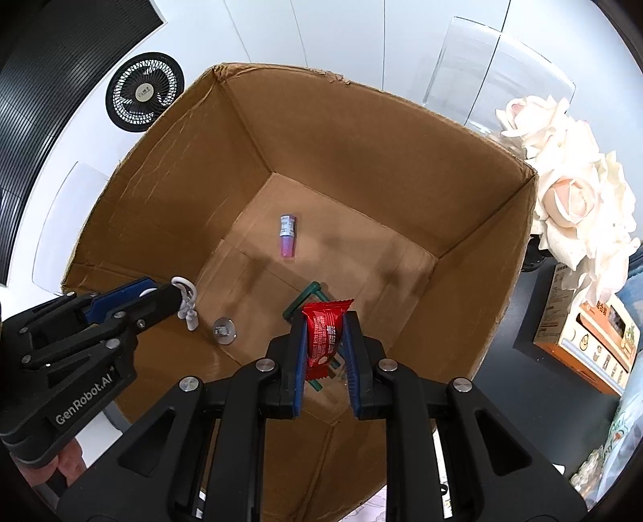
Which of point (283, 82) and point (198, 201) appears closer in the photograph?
point (283, 82)

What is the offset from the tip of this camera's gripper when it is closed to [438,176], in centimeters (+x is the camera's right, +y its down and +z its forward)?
(8.9, -10.0, 4.1)

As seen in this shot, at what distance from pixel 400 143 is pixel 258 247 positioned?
240 mm

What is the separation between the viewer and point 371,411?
0.211ft

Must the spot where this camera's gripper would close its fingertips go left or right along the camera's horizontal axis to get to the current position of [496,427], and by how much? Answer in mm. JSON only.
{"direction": "right", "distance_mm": 49}

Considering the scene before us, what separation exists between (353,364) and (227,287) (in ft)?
0.966

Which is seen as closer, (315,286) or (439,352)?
(439,352)

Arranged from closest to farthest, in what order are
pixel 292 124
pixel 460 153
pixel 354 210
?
pixel 460 153 → pixel 292 124 → pixel 354 210

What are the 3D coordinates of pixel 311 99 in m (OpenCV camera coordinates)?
(-0.008, -0.126, 0.167)

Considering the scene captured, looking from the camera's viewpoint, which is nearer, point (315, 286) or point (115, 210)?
point (115, 210)

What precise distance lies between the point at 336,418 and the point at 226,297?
0.224 meters

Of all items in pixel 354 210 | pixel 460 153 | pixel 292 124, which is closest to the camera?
pixel 460 153

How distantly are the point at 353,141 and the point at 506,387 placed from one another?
0.376m

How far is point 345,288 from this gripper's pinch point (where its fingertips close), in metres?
0.176

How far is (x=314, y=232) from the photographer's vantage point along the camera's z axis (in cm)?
32.3

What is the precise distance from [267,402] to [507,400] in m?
0.374

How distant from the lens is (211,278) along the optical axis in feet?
1.124

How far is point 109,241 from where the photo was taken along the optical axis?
18.4cm

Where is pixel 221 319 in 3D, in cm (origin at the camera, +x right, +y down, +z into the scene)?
(-14.1, 8.7, 32.2)

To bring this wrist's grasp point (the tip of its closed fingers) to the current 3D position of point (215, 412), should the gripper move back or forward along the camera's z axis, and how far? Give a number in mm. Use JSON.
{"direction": "back", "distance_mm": 68}

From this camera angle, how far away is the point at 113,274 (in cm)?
20.0

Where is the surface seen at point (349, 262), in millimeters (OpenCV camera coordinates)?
(34, 5, 306)

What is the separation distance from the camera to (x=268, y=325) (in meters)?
0.311

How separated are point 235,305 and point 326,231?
6.38 inches

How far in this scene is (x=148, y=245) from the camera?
0.238 m

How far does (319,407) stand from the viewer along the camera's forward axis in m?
0.278

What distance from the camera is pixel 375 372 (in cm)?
7.5
